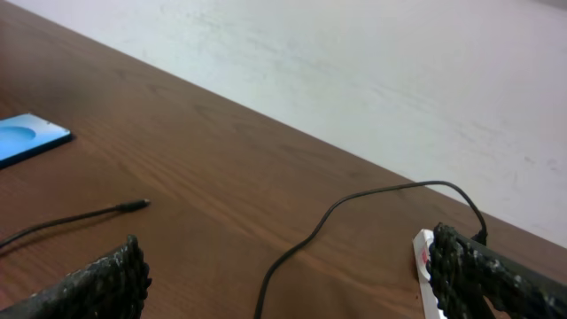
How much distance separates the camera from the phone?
In this image, the depth of the phone is roughly 34.2 centimeters.
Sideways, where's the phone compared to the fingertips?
Relative to the jaws, the side-to-side position of the phone is 30.2 centimeters to the left.
